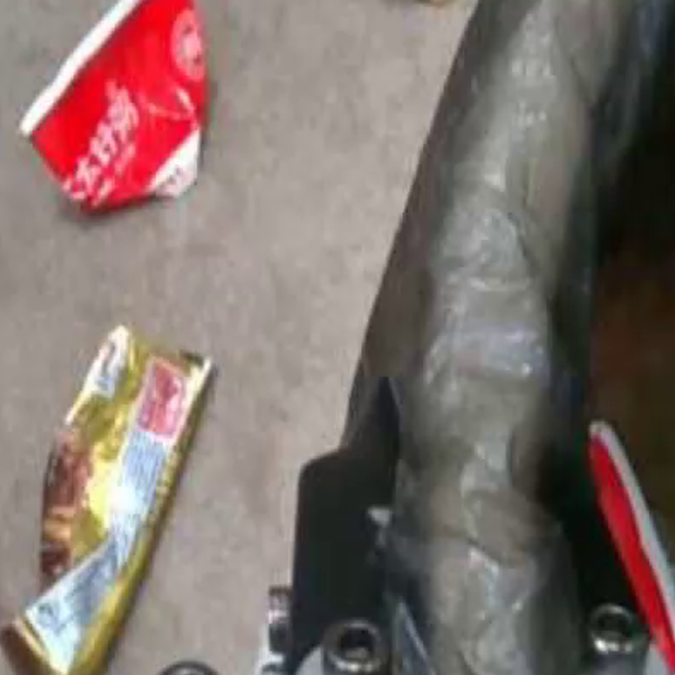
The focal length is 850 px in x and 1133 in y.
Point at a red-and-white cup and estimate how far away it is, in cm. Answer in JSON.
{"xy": [124, 103], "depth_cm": 61.1}
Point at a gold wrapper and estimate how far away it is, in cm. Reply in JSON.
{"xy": [107, 513], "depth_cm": 48.0}
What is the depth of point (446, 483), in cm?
11.0
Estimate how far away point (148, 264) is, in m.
0.60
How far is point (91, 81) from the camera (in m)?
0.59
